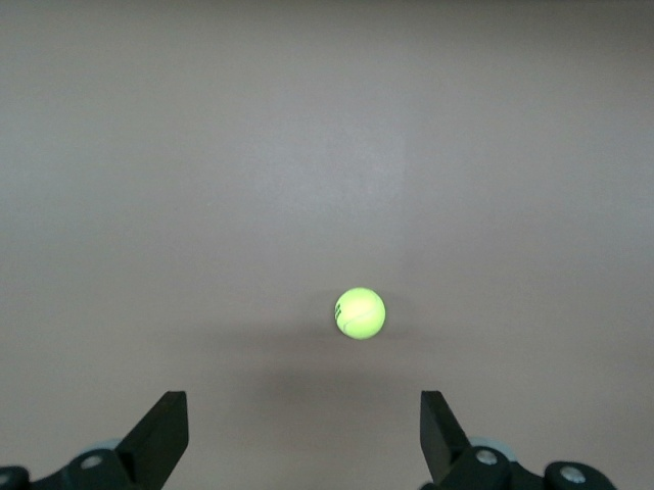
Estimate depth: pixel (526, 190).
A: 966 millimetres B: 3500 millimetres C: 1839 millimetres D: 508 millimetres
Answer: D
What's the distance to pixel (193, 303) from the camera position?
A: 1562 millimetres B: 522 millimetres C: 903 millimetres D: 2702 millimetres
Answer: B
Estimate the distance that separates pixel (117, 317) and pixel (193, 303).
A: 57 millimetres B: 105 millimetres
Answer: B
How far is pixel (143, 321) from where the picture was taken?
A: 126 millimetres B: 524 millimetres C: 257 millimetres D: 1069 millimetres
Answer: B
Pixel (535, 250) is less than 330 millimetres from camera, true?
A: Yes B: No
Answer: B
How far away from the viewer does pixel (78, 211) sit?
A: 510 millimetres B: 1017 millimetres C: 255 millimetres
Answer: A
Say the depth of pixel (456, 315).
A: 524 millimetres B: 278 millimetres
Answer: A
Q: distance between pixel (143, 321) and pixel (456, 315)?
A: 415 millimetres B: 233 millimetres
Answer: A
